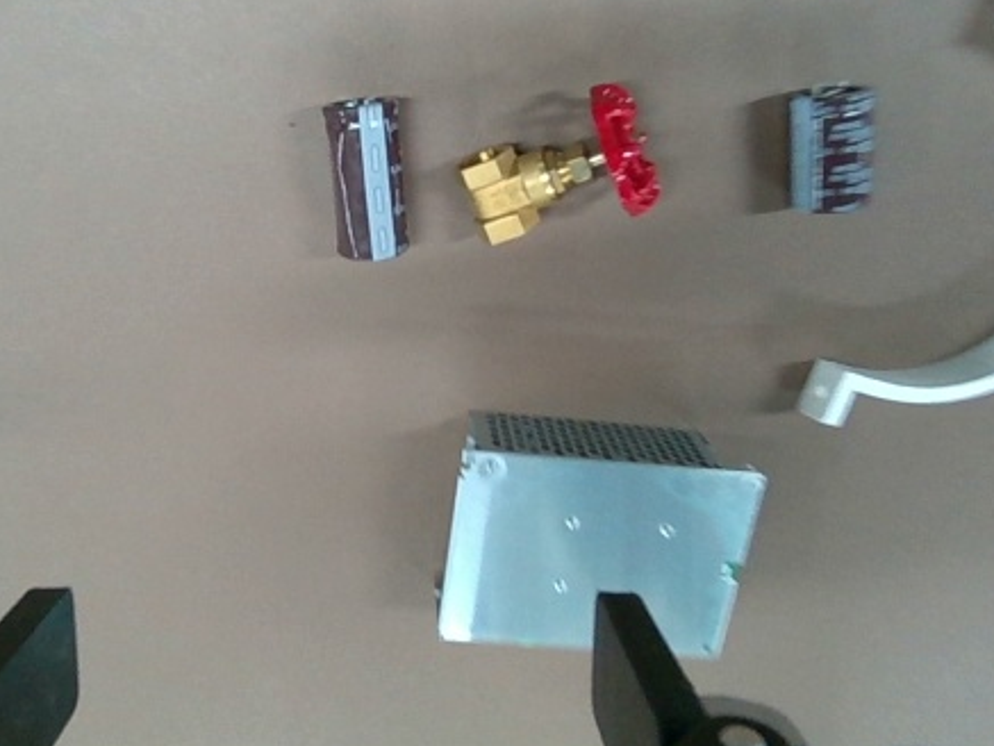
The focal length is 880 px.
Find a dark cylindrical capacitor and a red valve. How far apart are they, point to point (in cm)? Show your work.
Dark cylindrical capacitor: pixel (365, 144), depth ~ 33.8 cm
Red valve: pixel (638, 185), depth ~ 33.9 cm
Difference in the image plane ~ 10.6 cm
Depth difference = 33.9 - 33.8 = 0.1 cm
Distance = sqrt(difference in the image plane**2 + depth difference**2) = sqrt(10.6**2 + 0.1**2) = 10.6 cm
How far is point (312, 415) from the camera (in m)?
0.41
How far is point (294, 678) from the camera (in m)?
0.45
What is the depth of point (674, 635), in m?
0.40
